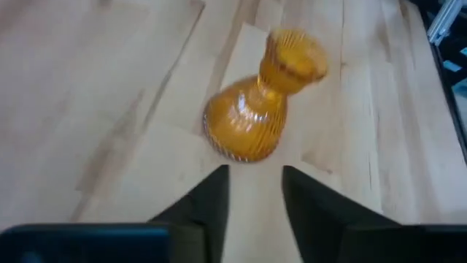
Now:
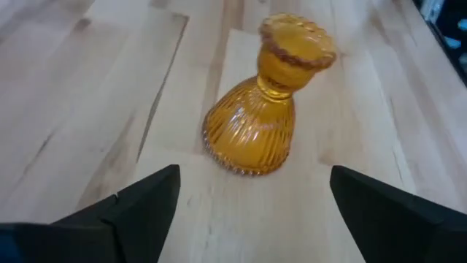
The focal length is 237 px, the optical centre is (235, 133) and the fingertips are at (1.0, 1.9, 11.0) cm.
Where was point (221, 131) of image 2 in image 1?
[219, 118]
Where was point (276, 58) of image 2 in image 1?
[275, 65]
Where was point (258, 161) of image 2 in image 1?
[248, 149]
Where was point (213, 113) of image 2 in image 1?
[215, 100]
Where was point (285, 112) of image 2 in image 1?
[278, 112]
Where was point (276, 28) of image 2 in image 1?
[279, 40]
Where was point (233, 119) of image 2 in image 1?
[231, 109]
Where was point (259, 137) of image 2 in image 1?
[252, 129]
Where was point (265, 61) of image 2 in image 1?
[266, 65]
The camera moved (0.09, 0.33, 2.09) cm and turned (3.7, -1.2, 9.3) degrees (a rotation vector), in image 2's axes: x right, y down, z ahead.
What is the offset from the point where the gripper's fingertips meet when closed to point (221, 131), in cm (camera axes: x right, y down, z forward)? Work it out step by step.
In image 1: (219, 118)
Lens distortion: small
Without the rotation = (219, 118) rotated by (-3.7, 1.2, -9.3) degrees = (223, 136)
Disparity in y = 136 − 131 = 5 px, too small to triangulate
Depth by eye ≈ 16.2 cm
Right of the camera = (x − centre x) × depth / focal length = (221 − 235) × 16.2 / 237 = -1.0 cm
Down from the camera = (y − centre y) × depth / focal length = (131 − 133) × 16.2 / 237 = -0.1 cm
From the fingertips = (right, down, depth) − fingertips = (-1.0, -0.1, 16.2) − (1.0, 1.9, 11.0) = (-2.0, -2.0, 5.2) cm
Would the fingertips close on that exact spot? no
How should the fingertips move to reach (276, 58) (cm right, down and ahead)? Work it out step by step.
In image 1: (275, 65)
Lens distortion: small
Without the rotation = (275, 65) rotated by (-3.7, 1.2, -9.3) degrees = (269, 75)
Disparity in y = 75 − 58 = 17 px
Pixels from centre = 75 − 133 = -58 px
Depth = (focal length × move down − pixels from centre × move ahead) / disparity = (237 × 0.33 − (-58) × 2.09) / 17 = (78.21 − (-121.22)) / 17 = 199.43 / 17 = 11.7 cm
Right of the camera = (x − centre x) × depth / focal length = (276 − 235) × 11.7 / 237 = 2.0 cm
Down from the camera = (y − centre y) × depth / focal length = (58 − 133) × 11.7 / 237 = -3.7 cm
From the fingertips = (right, down, depth) − fingertips = (2.0, -3.7, 11.7) − (1.0, 1.9, 11.0) = (1.0, -5.6, 0.7) cm
Would the fingertips close on that exact spot? no
